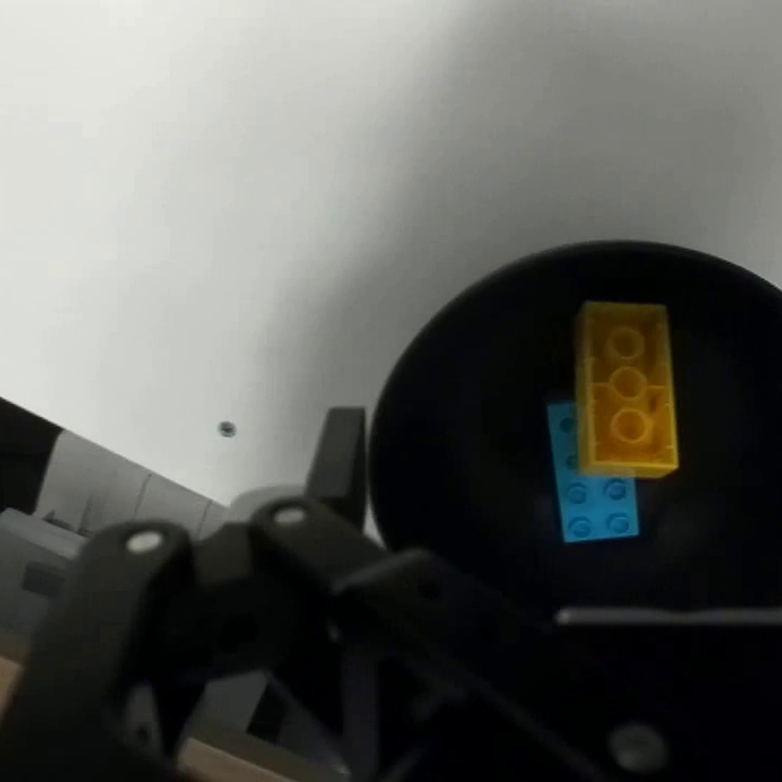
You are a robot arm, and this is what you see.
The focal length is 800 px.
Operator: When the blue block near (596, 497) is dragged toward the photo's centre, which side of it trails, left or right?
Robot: right
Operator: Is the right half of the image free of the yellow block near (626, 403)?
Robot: no
